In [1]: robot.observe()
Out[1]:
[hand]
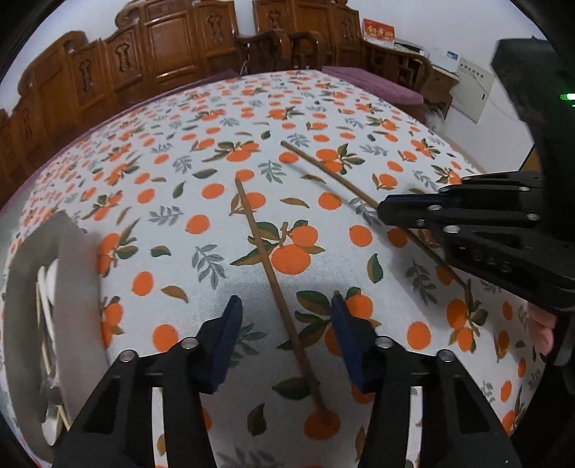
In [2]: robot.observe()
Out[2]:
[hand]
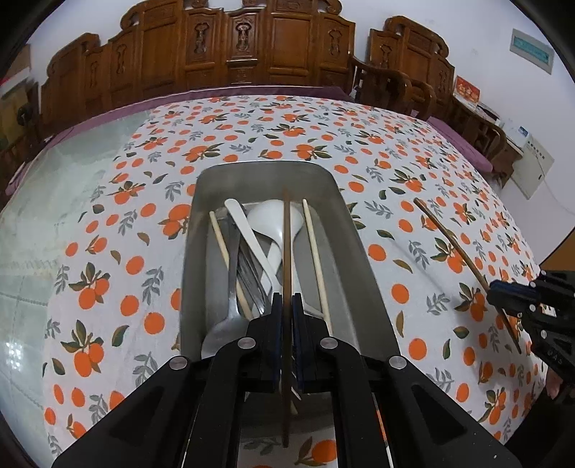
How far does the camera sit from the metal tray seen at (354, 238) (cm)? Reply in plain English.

The depth is 15.8 centimeters.

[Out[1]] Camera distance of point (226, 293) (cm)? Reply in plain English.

It's 14.3 centimeters away.

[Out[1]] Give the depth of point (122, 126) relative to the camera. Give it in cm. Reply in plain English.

It's roughly 31.9 centimeters from the lens.

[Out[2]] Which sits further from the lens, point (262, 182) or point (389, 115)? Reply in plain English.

Point (389, 115) is further away.

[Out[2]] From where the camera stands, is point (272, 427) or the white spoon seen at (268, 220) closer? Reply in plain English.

Point (272, 427) is closer to the camera.

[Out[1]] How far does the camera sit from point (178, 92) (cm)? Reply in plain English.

71.6 centimeters or so.

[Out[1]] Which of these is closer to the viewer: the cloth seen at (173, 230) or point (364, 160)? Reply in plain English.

The cloth seen at (173, 230).

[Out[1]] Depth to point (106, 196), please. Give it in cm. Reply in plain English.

Roughly 19.9 centimeters from the viewpoint.

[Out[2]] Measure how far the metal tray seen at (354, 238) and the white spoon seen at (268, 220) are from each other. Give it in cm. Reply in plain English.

My estimate is 7.8 centimeters.

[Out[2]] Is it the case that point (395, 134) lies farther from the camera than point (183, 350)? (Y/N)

Y.

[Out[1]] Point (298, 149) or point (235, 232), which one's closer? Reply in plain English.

Point (235, 232), it seems.

